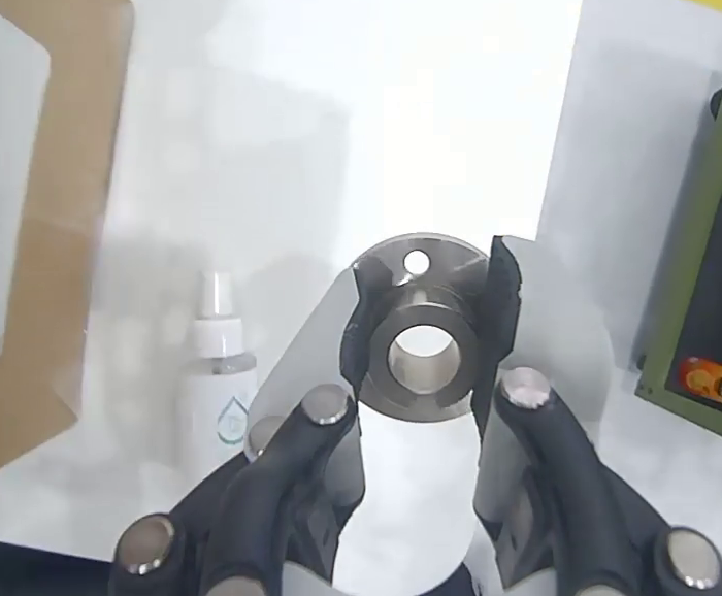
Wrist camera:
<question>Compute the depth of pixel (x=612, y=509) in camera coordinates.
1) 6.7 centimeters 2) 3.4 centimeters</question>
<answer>1</answer>
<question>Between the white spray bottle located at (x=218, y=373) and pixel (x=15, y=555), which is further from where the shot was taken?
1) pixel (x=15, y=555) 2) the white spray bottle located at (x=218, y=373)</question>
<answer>1</answer>
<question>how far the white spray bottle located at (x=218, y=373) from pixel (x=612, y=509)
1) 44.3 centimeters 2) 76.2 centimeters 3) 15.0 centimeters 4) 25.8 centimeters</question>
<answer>4</answer>
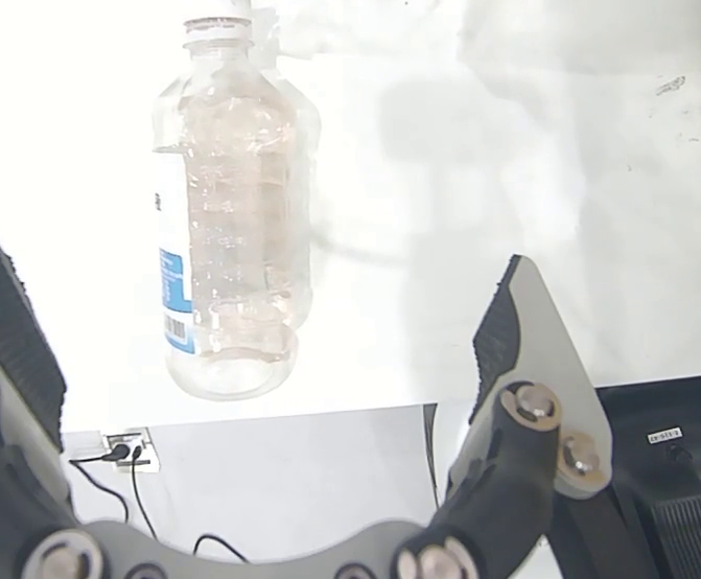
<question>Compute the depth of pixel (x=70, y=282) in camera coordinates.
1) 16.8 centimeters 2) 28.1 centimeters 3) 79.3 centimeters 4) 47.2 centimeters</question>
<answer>2</answer>
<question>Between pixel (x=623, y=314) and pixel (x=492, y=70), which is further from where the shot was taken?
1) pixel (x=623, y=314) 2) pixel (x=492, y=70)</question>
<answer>1</answer>
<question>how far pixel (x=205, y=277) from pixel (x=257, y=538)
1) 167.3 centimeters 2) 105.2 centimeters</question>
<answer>2</answer>
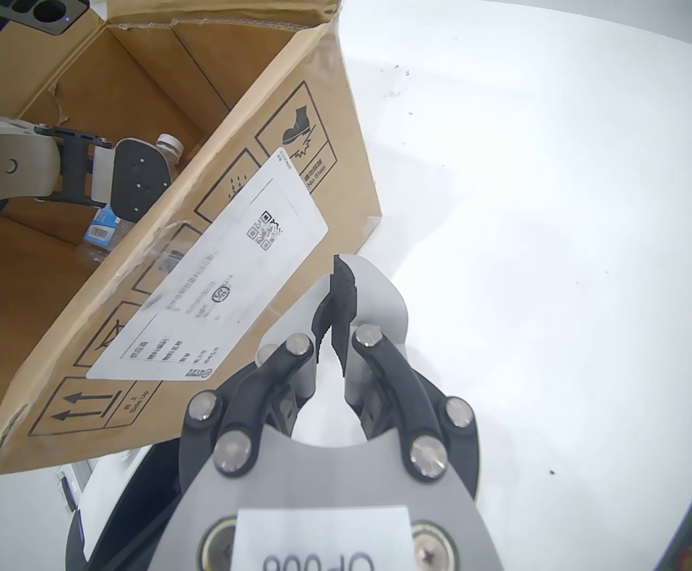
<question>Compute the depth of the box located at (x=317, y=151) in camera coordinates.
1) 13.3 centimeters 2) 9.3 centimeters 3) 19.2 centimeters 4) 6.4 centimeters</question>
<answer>1</answer>
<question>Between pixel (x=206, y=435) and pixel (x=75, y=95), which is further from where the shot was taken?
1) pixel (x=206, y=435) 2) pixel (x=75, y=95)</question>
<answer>2</answer>
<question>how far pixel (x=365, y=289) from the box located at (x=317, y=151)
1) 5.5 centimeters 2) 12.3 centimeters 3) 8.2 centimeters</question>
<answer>3</answer>
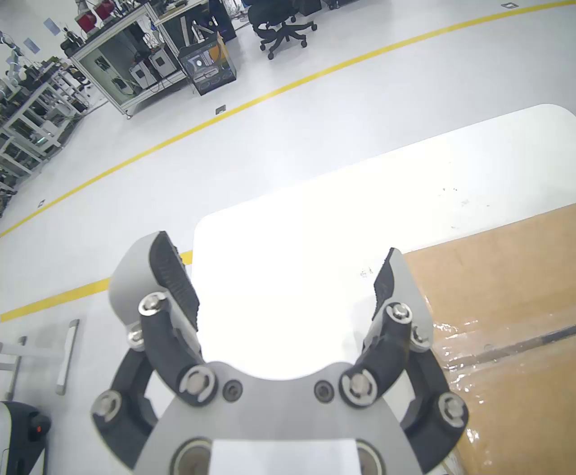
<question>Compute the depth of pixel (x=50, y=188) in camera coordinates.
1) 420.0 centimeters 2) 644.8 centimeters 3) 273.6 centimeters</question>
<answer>3</answer>
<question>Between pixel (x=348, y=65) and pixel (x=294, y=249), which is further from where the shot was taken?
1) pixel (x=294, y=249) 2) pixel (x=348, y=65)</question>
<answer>2</answer>
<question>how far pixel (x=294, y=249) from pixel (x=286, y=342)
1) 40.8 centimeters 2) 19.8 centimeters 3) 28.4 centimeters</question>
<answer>2</answer>
